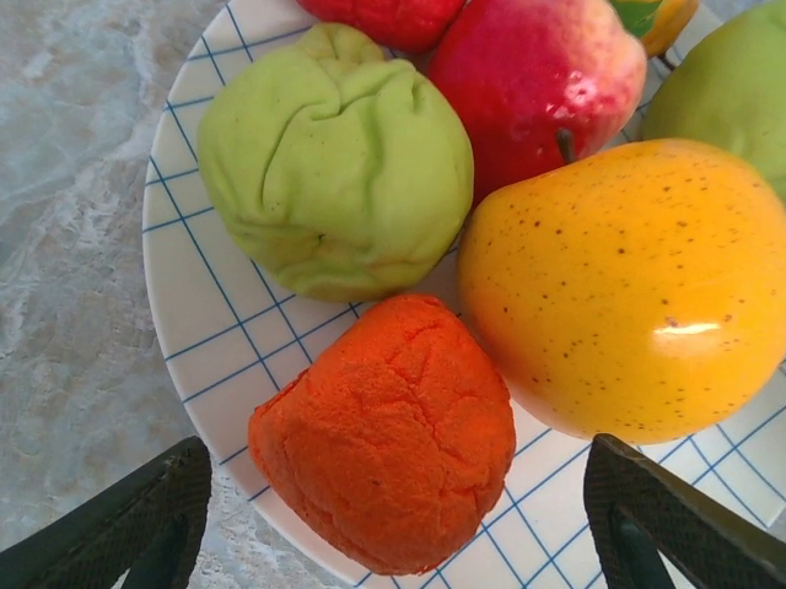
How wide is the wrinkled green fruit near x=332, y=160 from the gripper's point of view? 2.4in
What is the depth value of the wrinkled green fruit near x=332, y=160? 3.9in
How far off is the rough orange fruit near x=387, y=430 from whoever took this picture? 3.6in
